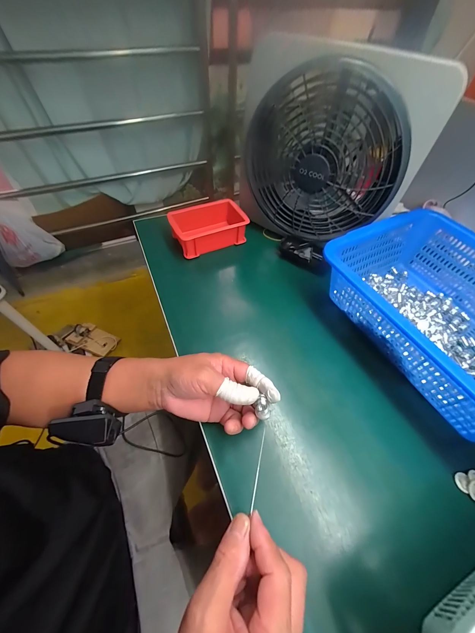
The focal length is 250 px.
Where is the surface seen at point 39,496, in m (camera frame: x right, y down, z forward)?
(-0.204, 0.185, 0.254)

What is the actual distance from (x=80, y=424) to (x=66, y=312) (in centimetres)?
161.7

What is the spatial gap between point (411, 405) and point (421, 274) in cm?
26.0

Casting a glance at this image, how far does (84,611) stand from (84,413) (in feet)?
0.62

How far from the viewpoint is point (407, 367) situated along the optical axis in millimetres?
347

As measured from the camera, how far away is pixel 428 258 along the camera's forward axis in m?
0.47

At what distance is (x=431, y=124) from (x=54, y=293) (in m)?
1.84

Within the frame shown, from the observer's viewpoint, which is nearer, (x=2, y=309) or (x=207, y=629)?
(x=207, y=629)

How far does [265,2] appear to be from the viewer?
1.216 feet

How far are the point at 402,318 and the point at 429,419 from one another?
0.608 ft

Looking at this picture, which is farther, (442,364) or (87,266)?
(87,266)

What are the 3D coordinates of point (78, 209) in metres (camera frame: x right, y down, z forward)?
(-0.849, -0.569, 1.319)

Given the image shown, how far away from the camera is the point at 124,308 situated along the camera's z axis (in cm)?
169.8

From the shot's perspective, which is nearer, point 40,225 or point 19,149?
point 19,149

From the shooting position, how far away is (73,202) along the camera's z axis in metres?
1.32

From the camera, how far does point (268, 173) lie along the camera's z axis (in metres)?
0.49

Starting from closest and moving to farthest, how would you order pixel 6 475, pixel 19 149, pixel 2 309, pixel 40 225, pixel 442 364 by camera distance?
pixel 6 475 < pixel 442 364 < pixel 2 309 < pixel 19 149 < pixel 40 225

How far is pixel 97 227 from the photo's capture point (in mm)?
1371

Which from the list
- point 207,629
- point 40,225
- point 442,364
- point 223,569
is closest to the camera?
point 207,629

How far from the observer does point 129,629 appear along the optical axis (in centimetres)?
32.2

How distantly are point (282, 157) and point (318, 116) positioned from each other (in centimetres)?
7.7

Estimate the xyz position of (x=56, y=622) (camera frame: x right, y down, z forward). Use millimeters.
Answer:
(-160, 270, 218)

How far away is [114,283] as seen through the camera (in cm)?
162.5
